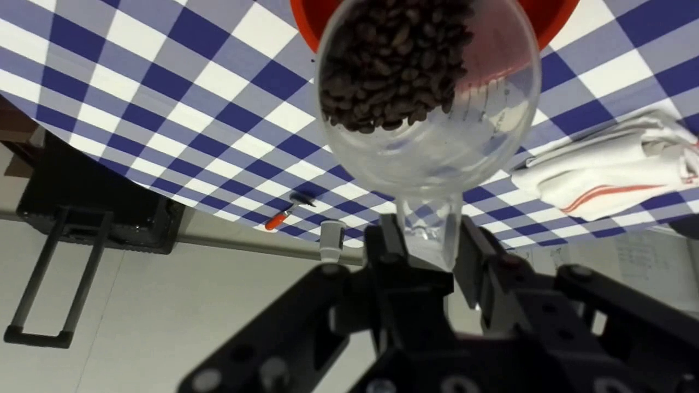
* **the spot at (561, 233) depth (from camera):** 0.641 m
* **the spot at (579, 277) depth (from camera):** 0.119 m
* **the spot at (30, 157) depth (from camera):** 1.251 m
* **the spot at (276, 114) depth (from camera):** 0.428 m
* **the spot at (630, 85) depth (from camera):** 0.346 m
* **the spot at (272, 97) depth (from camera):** 0.402 m
